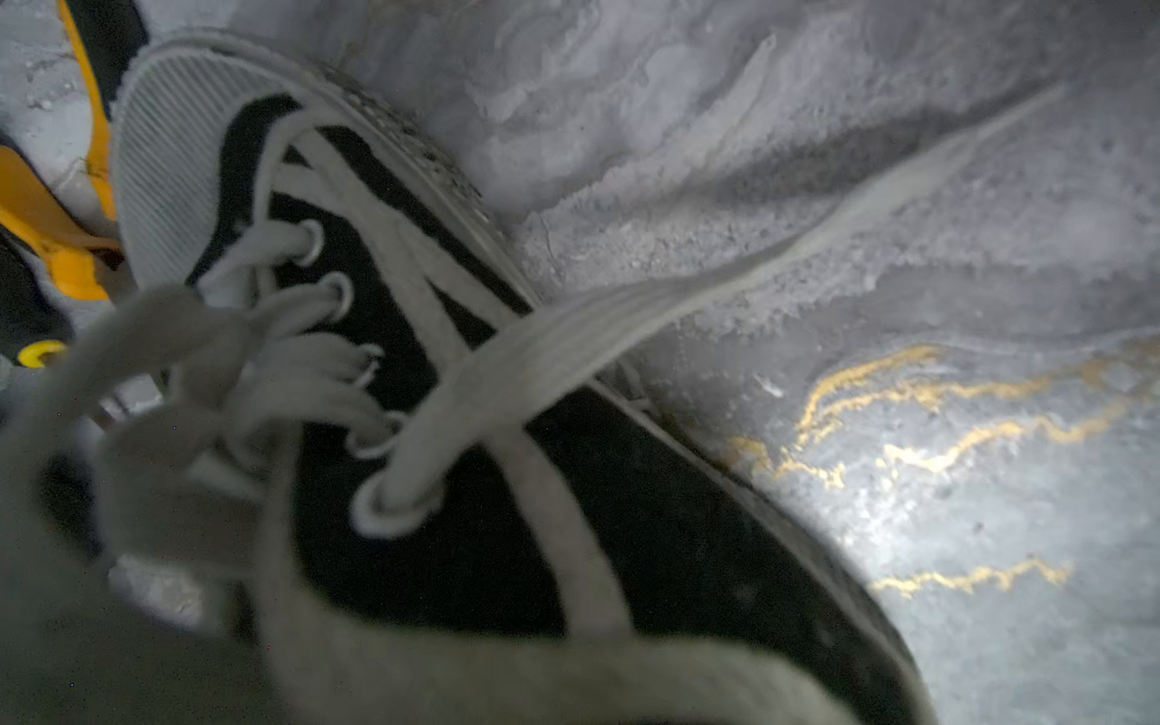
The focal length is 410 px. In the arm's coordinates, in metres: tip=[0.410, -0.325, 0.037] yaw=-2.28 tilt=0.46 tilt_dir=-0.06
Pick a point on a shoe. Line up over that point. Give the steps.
Shoe: pixel (497, 557)
Spot straight below the gripper: (590, 527)
Gap right in the image ~ 0.000 m
Gap up in the image ~ 0.025 m (as if seen from straight overhead; perspective puts the point's pixel below the landing spot)
Image right, in the arm's axes = (cos(yaw), sin(yaw)) = (cos(-2.28), sin(-2.28)) = (-0.651, -0.759)
Image up, in the arm's axes = (-sin(yaw), cos(yaw)) = (0.759, -0.651)
Move = gap right * image right + gap up * image up = 0.000 * (-0.651, -0.759) + 0.025 * (0.759, -0.651) = (0.019, -0.016) m
New position = tip + move = (0.410, -0.325) + (0.019, -0.016) = (0.429, -0.341) m
Distance to move = sqrt(0.019**2 + (-0.016)**2) = 0.025 m
Lined up before the move (within 0.02 m)? 0.025 >= 0.02, so no
